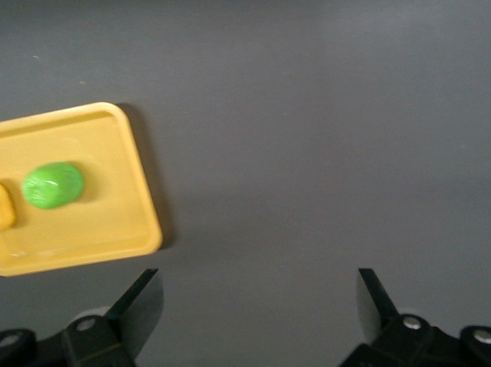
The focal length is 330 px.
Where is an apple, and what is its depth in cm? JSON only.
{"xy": [52, 183], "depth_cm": 50.4}
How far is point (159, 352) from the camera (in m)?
0.64
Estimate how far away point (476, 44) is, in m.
0.50
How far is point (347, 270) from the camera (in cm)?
58.9
